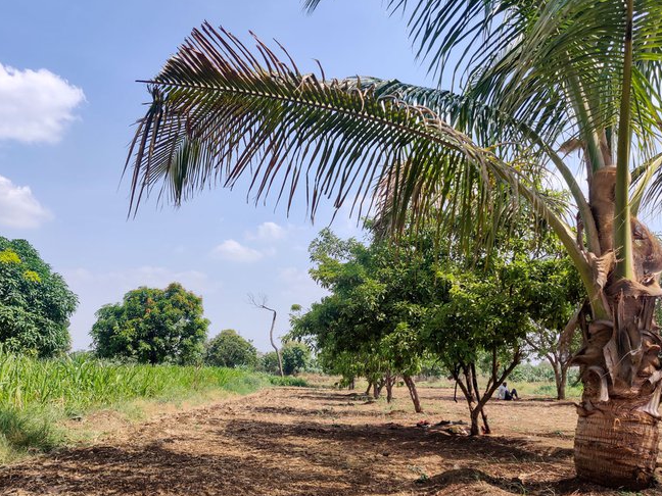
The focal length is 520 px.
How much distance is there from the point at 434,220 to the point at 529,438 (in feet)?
16.0

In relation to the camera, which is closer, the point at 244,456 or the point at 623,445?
the point at 623,445

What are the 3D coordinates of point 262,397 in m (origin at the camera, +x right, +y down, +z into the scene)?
(-3.01, 6.54, 22.76)

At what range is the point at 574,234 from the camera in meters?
5.16

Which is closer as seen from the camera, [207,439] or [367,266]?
[207,439]

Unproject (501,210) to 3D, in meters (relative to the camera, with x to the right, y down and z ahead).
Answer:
(1.53, -0.34, 4.70)

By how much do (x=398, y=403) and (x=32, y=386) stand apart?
48.1 feet

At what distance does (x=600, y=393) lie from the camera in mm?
4474

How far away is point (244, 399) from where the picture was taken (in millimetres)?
20829

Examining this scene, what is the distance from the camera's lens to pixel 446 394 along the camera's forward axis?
1252 inches

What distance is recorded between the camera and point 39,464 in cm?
578

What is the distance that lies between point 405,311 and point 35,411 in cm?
718

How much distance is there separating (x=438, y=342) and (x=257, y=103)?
5602 millimetres

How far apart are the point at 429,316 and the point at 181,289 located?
22.6 m

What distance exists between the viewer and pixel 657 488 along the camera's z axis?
15.1 feet

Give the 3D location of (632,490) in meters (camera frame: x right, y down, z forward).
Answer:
(2.51, 2.02, 4.36)

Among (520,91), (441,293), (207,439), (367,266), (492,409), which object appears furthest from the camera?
(492,409)

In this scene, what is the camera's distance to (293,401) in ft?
68.9

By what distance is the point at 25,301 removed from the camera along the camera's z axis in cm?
1683

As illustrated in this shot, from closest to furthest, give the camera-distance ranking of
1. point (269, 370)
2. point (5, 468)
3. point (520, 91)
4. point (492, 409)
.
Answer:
point (520, 91), point (5, 468), point (492, 409), point (269, 370)

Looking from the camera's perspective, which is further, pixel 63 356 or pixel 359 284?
pixel 359 284

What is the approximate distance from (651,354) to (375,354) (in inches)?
346

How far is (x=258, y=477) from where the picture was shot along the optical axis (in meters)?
5.68
